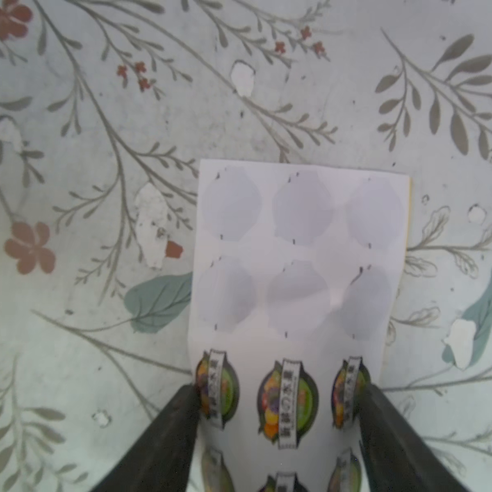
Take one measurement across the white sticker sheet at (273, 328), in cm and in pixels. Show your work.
Real size ≈ 6.8 cm
Endpoints: (188, 322), (384, 337)
Size in pixels = sqrt((384 - 188)^2 + (337 - 322)^2) = 197 px
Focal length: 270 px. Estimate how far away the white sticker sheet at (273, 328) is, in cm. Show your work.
Depth = focal length * real size / size in pixels = 270 * 6.8 / 197 = 9.3 cm
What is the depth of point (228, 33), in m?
0.10
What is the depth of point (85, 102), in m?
0.10
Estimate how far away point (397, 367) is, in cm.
9.5
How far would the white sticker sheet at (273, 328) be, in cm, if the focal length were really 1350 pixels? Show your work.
Depth = focal length * real size / size in pixels = 1350 * 6.8 / 197 = 46.6 cm
